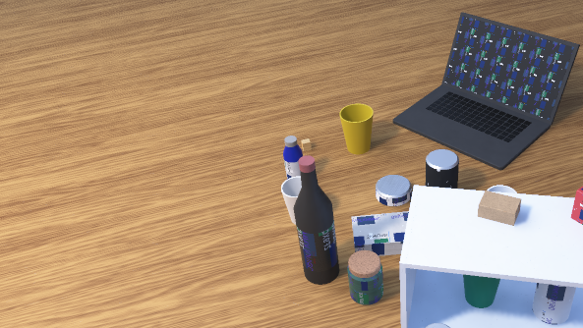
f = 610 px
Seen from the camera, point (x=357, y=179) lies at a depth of 1.53 m.
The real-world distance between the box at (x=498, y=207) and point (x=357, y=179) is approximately 0.52 m.
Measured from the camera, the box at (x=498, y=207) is 1.05 m away.
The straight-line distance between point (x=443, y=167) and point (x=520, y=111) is 0.43 m.
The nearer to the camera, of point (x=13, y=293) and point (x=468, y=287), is point (x=468, y=287).
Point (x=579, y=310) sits 1.13 m from the camera.
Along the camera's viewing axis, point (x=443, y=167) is 1.35 m out.
